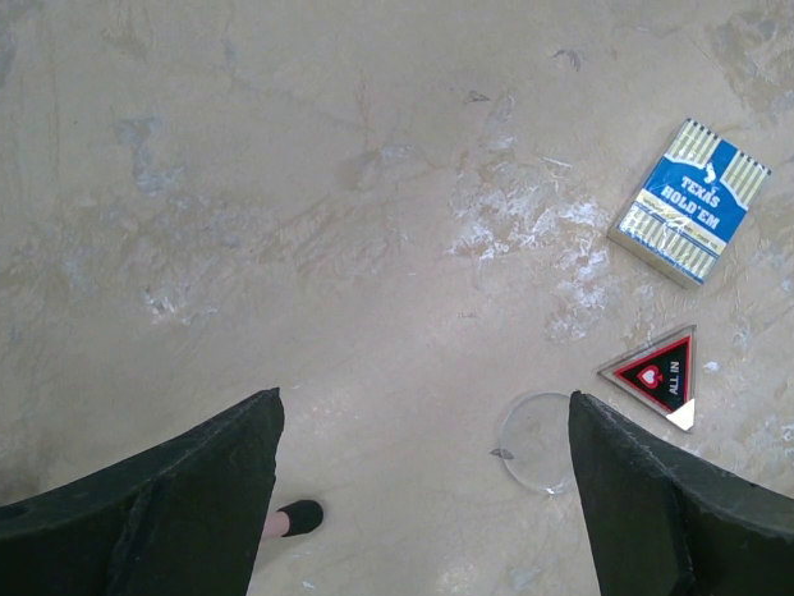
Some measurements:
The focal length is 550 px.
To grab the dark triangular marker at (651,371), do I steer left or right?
I'm going with right.
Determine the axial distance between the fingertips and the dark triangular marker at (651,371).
126 millimeters along the approach axis.
